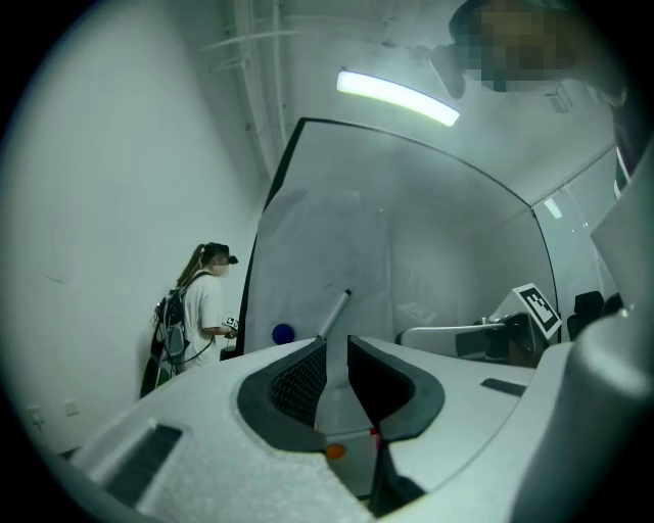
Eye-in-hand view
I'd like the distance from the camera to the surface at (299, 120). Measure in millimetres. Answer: 352 mm.
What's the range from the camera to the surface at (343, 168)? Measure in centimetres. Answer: 30.1 cm, roughly.
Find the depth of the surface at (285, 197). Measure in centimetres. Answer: Roughly 23.5 cm.
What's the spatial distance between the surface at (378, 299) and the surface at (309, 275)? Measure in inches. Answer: Best guess: 4.3 in.
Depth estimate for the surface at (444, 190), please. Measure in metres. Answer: Roughly 0.321 m.
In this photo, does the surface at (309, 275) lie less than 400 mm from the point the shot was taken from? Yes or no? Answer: Yes
